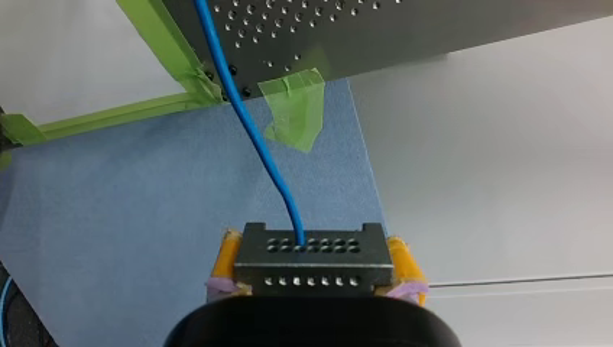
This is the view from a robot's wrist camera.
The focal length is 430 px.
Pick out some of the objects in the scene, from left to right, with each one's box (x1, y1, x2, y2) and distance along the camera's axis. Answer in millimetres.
blue mat: [0, 81, 383, 347]; 725 mm
green tape: [0, 114, 46, 146]; 592 mm
green tape: [0, 152, 12, 171]; 663 mm
green tape: [39, 94, 202, 140]; 524 mm
green tape: [117, 0, 223, 106]; 426 mm
perforated gray metal panel: [165, 0, 613, 97]; 430 mm
green tape: [259, 69, 325, 153]; 485 mm

